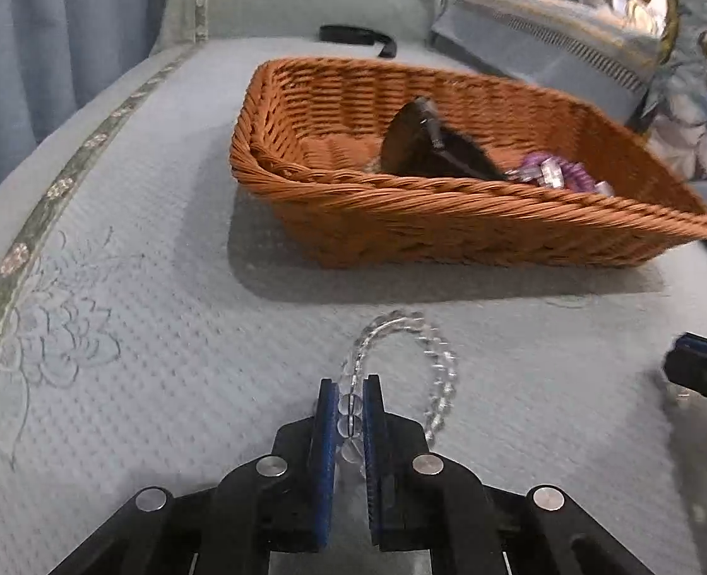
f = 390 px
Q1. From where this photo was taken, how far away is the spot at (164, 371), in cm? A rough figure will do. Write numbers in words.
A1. fourteen centimetres

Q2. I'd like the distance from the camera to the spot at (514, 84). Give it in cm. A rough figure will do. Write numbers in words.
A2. twenty-seven centimetres

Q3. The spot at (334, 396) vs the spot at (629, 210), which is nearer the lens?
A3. the spot at (334, 396)

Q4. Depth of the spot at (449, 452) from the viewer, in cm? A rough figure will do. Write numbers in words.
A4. thirteen centimetres

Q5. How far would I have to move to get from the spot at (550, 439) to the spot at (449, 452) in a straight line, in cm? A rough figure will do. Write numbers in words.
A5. four centimetres

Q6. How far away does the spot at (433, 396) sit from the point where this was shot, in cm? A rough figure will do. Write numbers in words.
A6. fourteen centimetres

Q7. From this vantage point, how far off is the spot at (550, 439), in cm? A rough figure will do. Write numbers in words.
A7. thirteen centimetres

